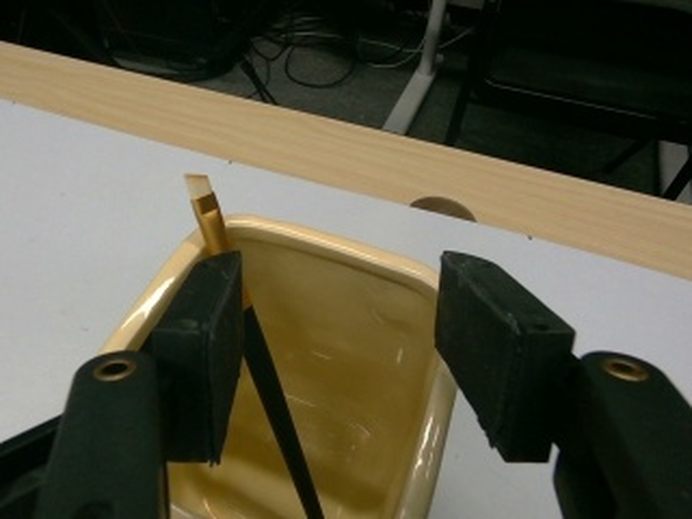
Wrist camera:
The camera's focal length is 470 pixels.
**How far back from the lens is the surface at (383, 290)?
Options: 23.8 cm | 14.2 cm**
14.2 cm

**Depth to the surface at (128, 193), please.
Options: 29.9 cm | 19.3 cm**
29.9 cm

**Of the surface at (489, 256) and the surface at (390, 143), which lies nearer to the camera?
Options: the surface at (489, 256) | the surface at (390, 143)**
the surface at (489, 256)

